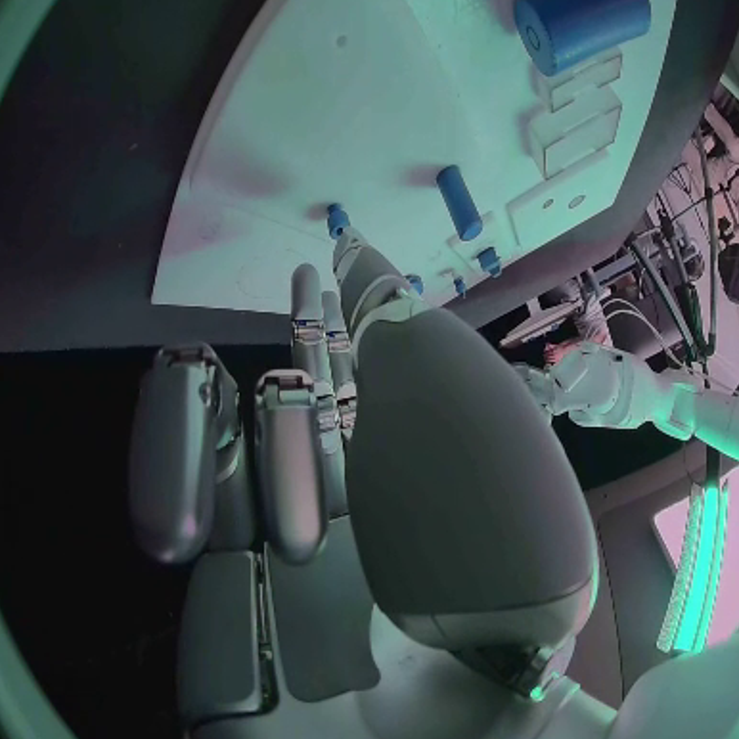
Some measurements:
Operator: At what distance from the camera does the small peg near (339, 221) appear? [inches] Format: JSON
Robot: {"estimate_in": 5.5}
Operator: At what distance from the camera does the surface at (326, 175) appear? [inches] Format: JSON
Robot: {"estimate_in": 5.0}
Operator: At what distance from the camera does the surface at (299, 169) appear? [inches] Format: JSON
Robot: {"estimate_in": 4.6}
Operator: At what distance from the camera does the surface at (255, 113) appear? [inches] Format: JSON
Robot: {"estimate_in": 3.2}
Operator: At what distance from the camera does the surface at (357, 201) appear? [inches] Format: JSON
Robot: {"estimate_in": 6.1}
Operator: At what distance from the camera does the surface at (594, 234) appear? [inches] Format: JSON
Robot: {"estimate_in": 12.8}
